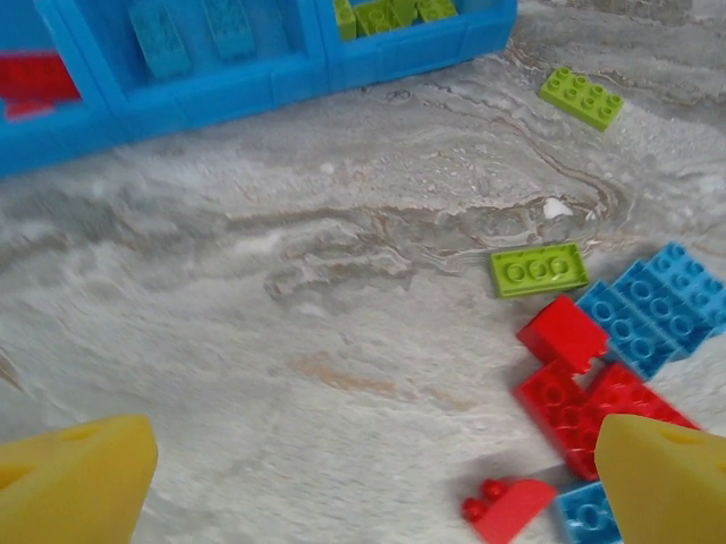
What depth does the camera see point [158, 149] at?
The depth is 35.5cm.

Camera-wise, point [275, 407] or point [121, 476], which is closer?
Should be point [121, 476].

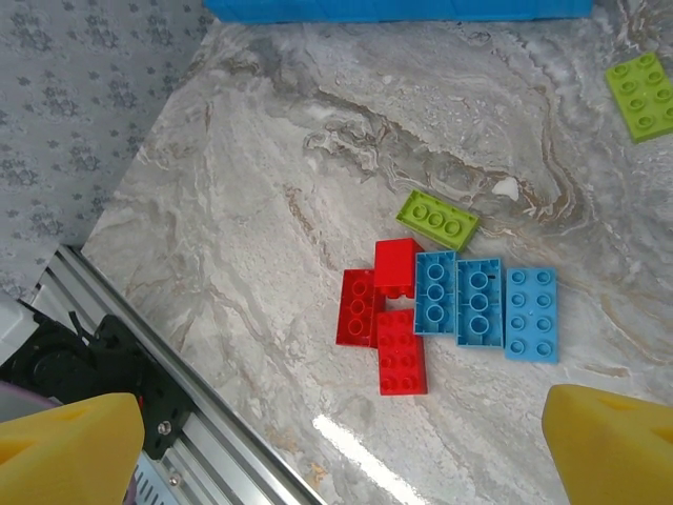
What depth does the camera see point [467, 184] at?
The depth is 34.6cm.

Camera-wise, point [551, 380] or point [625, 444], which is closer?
Should be point [625, 444].

